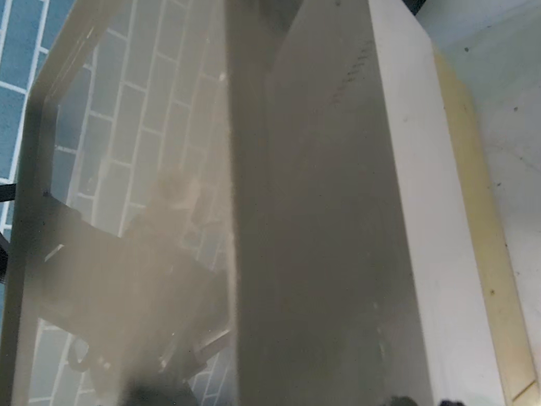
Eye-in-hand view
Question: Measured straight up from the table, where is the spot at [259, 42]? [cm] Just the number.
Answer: 20.9

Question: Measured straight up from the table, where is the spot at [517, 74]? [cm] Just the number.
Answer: 0.0

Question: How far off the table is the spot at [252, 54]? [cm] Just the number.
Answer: 21.1

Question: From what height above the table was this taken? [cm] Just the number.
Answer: 25.7

